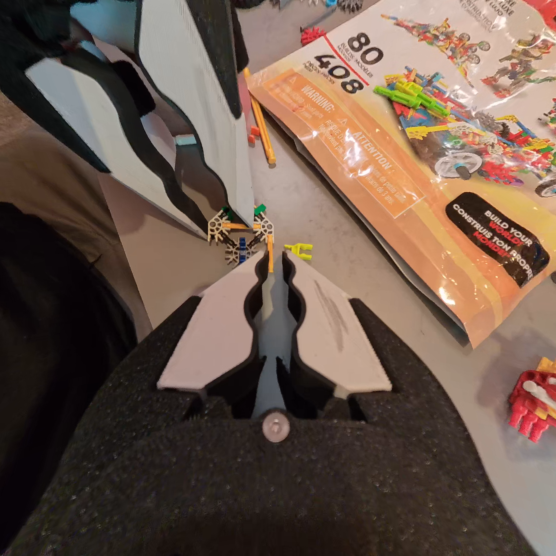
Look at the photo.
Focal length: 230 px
nearer to lens (point x=105, y=308 / point x=276, y=87): Point x=276, y=87
closer to camera (point x=393, y=479 vs point x=186, y=204): Point x=393, y=479
distance from point x=490, y=80 to point x=105, y=308: 394 mm
distance camera to point x=490, y=80: 190 mm
point x=282, y=299 depth value: 157 mm
range to point x=247, y=396: 144 mm
point x=186, y=204 / point x=247, y=396 distance: 123 mm
